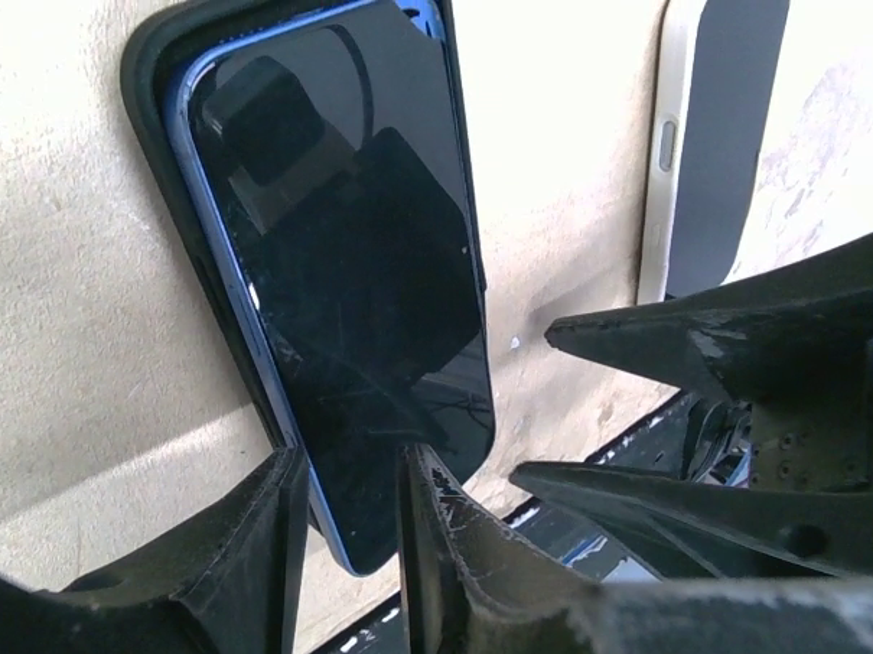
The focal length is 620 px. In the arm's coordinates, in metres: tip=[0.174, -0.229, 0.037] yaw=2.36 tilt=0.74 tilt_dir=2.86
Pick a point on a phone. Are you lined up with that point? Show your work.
Phone: pixel (312, 109)
Where the gripper would land, going straight down: (319, 427)
Error right in the image: about 0.004 m
Error up in the image: about 0.076 m
Image right, in the arm's axes = (cos(yaw), sin(yaw)) = (cos(2.36), sin(2.36)) = (-0.710, 0.704)
Image up, in the arm's axes = (-sin(yaw), cos(yaw)) = (-0.704, -0.710)
Move = error right * image right + error up * image up = 0.004 * (-0.710, 0.704) + 0.076 * (-0.704, -0.710) = (-0.056, -0.051) m
Target = tip + move = (0.174, -0.229) + (-0.056, -0.051) = (0.118, -0.280) m
Distance to move = sqrt((-0.056)^2 + (-0.051)^2) = 0.076 m
Lined up (within 0.02 m)? 0.076 >= 0.02, so no
